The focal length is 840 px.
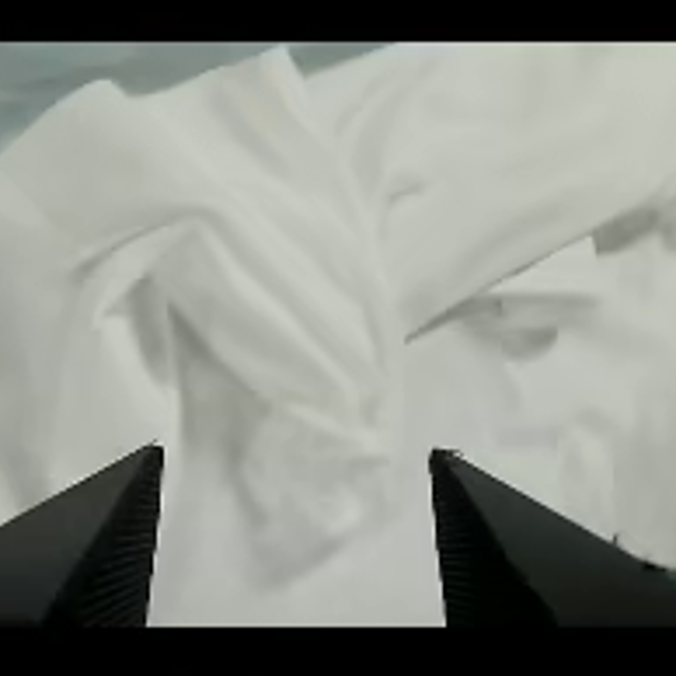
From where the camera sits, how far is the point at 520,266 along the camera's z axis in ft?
1.360

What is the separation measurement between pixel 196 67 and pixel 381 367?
0.468 feet

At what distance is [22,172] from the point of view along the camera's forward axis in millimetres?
263

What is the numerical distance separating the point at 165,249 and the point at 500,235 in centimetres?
17.8

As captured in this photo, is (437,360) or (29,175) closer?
(29,175)

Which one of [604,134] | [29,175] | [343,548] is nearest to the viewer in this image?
[29,175]

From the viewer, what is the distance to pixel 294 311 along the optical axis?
0.330 metres

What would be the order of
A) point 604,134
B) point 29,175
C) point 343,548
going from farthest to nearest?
point 604,134 > point 343,548 > point 29,175

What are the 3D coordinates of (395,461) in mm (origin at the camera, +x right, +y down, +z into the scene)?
(25, 54, 368)

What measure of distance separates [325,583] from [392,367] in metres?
0.095

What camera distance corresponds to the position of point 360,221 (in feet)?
1.149

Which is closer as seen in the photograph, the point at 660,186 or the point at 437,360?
the point at 437,360

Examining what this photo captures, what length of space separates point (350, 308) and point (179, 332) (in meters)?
0.080

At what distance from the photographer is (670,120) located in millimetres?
494

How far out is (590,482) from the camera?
0.453 metres

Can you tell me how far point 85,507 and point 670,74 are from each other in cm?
48.7

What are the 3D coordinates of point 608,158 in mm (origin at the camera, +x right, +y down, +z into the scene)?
(146, -97, 459)

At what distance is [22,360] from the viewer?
0.264 meters

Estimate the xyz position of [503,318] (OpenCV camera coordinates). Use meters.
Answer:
(0.080, -0.009, 0.408)

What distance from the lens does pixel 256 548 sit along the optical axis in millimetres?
324

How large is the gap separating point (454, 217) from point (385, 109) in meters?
0.060

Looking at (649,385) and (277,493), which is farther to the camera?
(649,385)

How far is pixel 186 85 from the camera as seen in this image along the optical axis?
0.983 feet
